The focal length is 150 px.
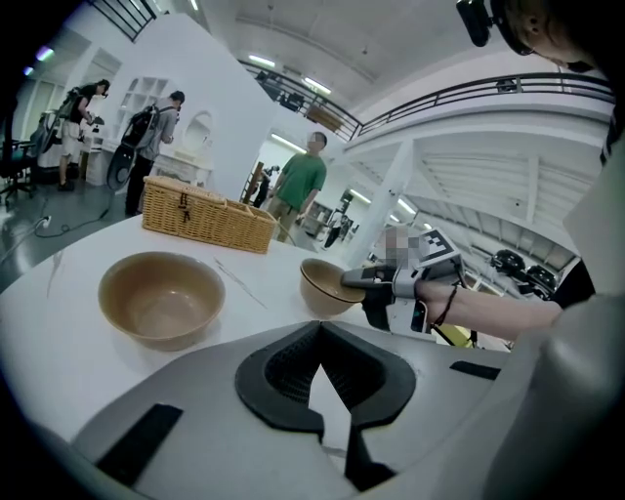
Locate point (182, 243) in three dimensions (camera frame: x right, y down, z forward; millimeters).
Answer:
(-269, -11, 236)

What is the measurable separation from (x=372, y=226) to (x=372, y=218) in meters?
0.11

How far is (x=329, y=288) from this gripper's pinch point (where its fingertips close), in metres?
0.17

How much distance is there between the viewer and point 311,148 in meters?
1.49

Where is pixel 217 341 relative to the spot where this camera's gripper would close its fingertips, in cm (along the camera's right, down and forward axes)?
(-11.4, 4.5, 1.5)

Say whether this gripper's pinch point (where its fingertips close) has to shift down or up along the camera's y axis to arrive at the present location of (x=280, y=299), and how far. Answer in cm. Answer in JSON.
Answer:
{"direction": "down", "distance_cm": 3.4}

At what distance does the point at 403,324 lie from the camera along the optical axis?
158 mm

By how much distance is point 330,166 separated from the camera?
15.862ft

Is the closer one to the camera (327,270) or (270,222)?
(327,270)

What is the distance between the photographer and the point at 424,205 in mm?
1680

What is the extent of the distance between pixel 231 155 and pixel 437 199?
112.30 inches

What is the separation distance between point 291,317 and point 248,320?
0.220 feet

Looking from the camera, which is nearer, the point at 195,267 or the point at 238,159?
the point at 195,267

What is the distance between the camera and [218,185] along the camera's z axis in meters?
2.02

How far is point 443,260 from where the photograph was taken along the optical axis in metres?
0.15

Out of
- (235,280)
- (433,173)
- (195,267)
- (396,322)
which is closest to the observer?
(195,267)

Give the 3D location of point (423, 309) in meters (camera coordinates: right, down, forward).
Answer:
(0.140, 0.079, 0.161)

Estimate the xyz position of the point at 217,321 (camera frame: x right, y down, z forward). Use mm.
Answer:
(-118, 87, 146)

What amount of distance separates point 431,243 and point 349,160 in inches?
169.10

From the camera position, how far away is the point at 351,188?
5186 mm

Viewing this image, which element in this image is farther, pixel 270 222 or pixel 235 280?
pixel 270 222

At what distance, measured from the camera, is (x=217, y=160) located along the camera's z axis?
1.86 metres

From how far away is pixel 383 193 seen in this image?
6.055 ft

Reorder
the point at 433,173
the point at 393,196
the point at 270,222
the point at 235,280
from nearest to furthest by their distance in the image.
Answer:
the point at 235,280
the point at 270,222
the point at 393,196
the point at 433,173

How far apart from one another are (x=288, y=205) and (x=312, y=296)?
1609 millimetres

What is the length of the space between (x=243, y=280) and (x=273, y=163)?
5.06 metres

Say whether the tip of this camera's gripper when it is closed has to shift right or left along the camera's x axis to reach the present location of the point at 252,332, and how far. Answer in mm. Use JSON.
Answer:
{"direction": "left", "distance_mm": 86}
